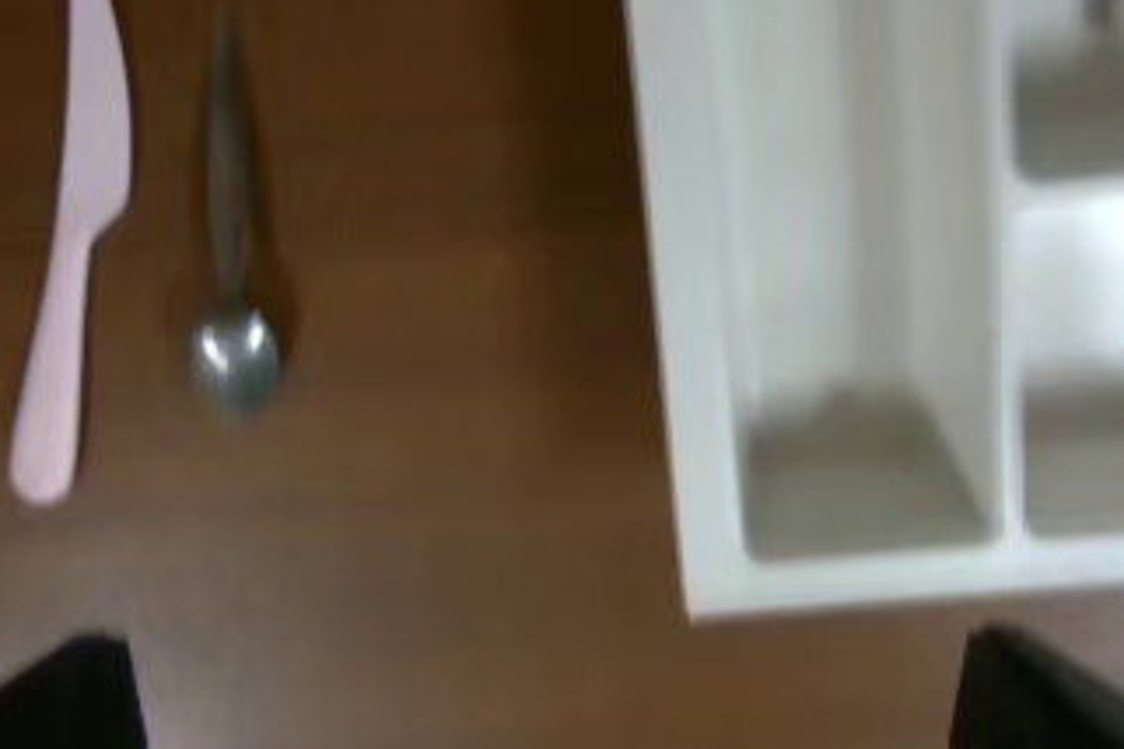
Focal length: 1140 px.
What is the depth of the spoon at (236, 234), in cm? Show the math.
Actual size ≈ 12.5 cm
Edges: (236, 36), (236, 414)
Apparent size = 414 − 36 = 378 px
Depth = focal length × actual size / apparent size = 1140 × 12.5 / 378 = 37.7 cm
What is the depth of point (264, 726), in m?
0.409
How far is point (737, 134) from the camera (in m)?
0.354
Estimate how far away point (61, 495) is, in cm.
39.4
